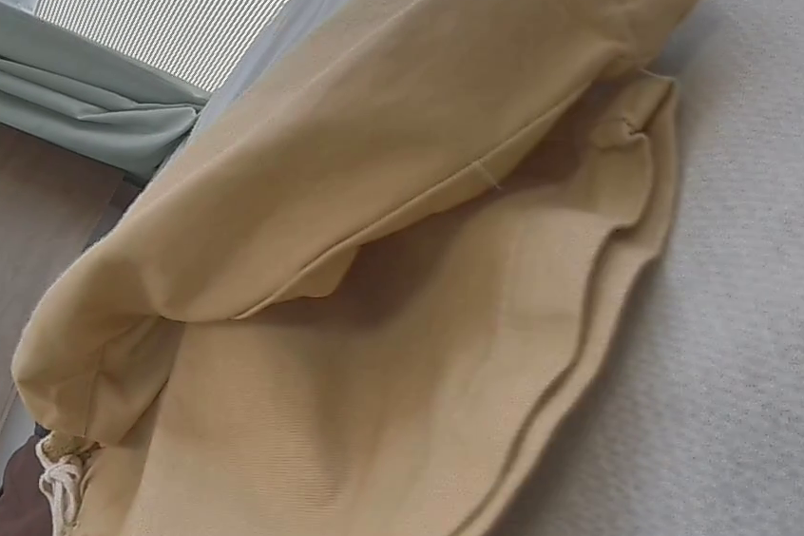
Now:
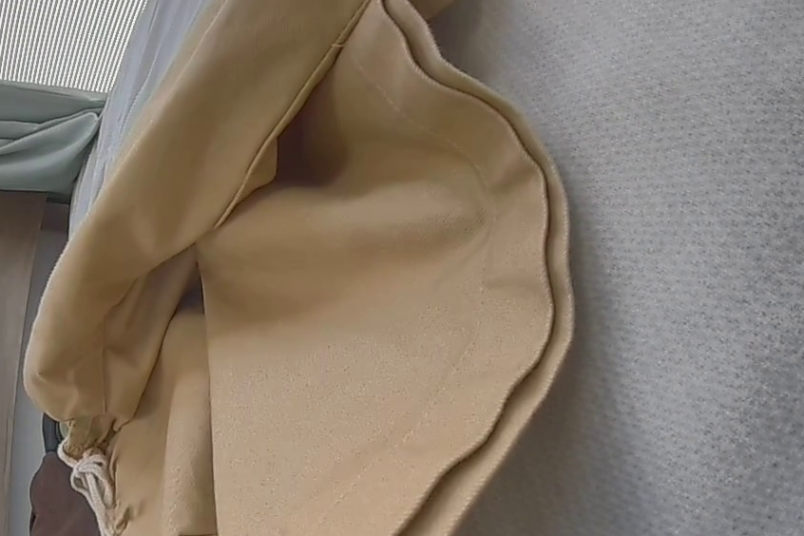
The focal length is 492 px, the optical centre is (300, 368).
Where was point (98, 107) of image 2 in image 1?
[198, 106]
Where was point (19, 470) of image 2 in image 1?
[7, 436]
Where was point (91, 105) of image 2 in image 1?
[193, 101]
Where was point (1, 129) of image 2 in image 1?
[99, 97]
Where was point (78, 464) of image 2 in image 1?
[51, 467]
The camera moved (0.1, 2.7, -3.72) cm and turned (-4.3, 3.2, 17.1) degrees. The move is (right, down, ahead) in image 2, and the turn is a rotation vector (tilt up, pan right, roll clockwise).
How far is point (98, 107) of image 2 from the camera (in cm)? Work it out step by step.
In image 1: (198, 106)
Lens distortion: too large to triangulate
Estimated depth ≈ 110.1 cm
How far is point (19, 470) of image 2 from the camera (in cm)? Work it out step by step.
In image 1: (7, 436)
Lens distortion: too large to triangulate
Estimated depth ≈ 91.6 cm
